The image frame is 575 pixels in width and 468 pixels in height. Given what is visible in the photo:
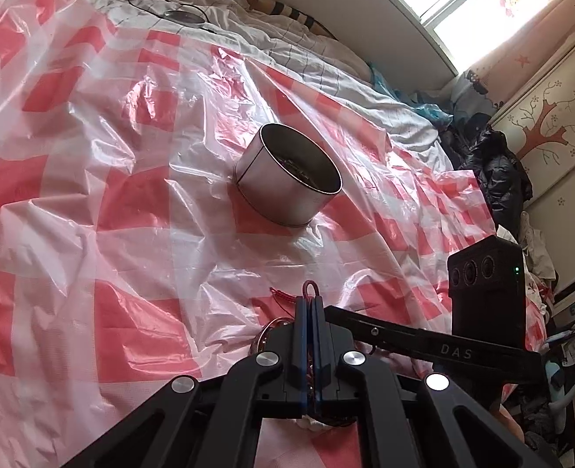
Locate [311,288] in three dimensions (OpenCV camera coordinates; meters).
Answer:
(0.020, 0.045, 0.223)

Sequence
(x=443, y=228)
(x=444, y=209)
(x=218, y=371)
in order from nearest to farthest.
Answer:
(x=218, y=371) < (x=443, y=228) < (x=444, y=209)

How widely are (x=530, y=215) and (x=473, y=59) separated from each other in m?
0.974

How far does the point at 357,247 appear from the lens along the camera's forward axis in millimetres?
286

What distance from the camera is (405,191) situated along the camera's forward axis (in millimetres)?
475

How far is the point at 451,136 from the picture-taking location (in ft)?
3.441

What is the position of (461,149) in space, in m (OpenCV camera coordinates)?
(0.800, -0.396, 1.022)

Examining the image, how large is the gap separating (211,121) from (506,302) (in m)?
0.308

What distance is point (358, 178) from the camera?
1.294 ft

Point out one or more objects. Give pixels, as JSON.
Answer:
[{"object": "thin dark red cord", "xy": [311, 288]}]

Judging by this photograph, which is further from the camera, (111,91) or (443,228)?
(443,228)

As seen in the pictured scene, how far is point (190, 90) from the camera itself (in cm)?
25.8

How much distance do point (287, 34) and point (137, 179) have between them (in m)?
0.787

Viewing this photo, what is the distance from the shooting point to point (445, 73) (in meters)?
1.087

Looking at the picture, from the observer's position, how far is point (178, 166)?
20.7 cm

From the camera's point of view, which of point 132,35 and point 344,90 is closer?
point 132,35

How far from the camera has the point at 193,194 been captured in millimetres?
204

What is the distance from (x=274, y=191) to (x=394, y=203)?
0.866 feet
